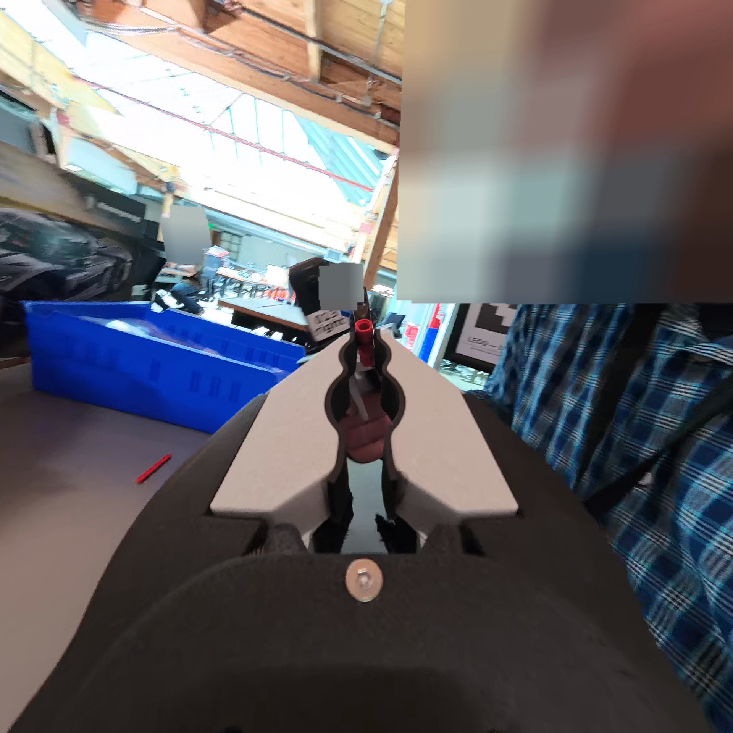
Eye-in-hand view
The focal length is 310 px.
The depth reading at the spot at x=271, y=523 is sixty-two millimetres.
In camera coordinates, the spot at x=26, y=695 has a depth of one hundred thirty-five millimetres.
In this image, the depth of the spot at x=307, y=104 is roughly three thousand five hundred eighty-five millimetres.
